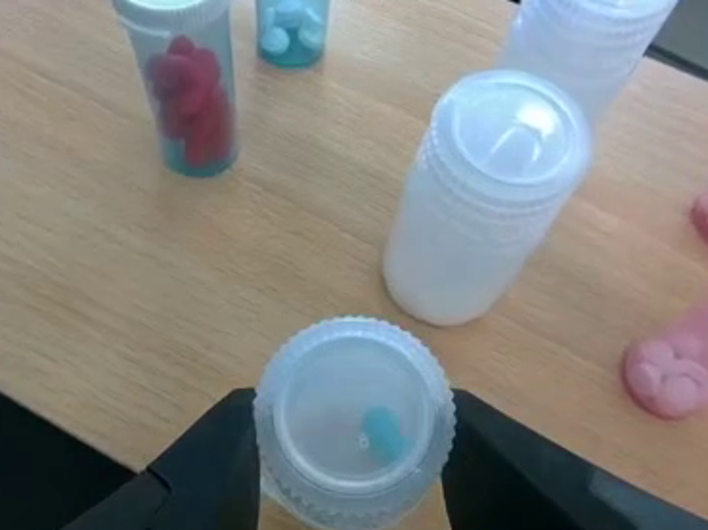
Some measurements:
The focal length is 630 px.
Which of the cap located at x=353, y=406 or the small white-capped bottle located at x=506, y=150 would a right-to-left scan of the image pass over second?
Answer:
The cap
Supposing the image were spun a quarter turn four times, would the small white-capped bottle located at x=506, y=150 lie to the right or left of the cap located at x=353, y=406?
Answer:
Right
